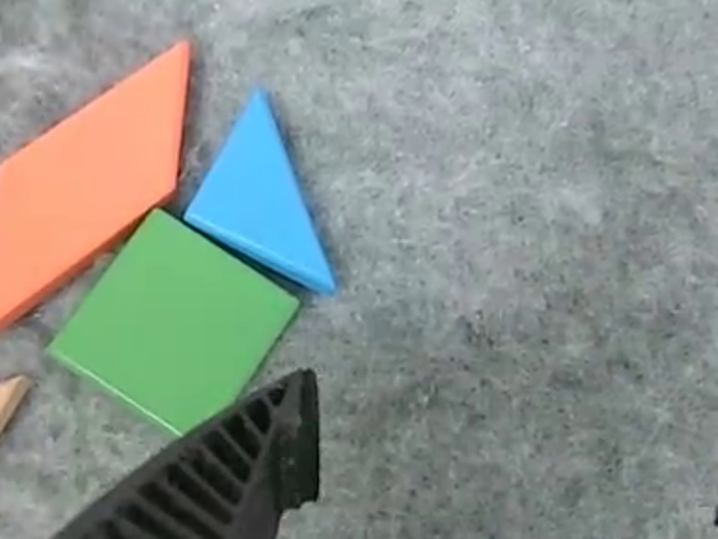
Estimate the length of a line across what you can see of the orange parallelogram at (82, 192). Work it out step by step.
Physical span ≈ 2.7 cm
Endpoints: (39, 136), (120, 241)
Span in pixels = √((120 - 39)² + (241 - 136)²) = 133 px
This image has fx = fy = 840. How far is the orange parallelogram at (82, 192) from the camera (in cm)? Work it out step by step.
Distance = focal length × physical span / span in pixels = 840 × 2.7 / 133 = 17.1 cm
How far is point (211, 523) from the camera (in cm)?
9.6
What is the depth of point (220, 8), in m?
0.193
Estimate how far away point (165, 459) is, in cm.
10.3
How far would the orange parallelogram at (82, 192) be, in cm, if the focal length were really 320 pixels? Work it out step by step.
Distance = focal length × physical span / span in pixels = 320 × 2.7 / 133 = 6.5 cm
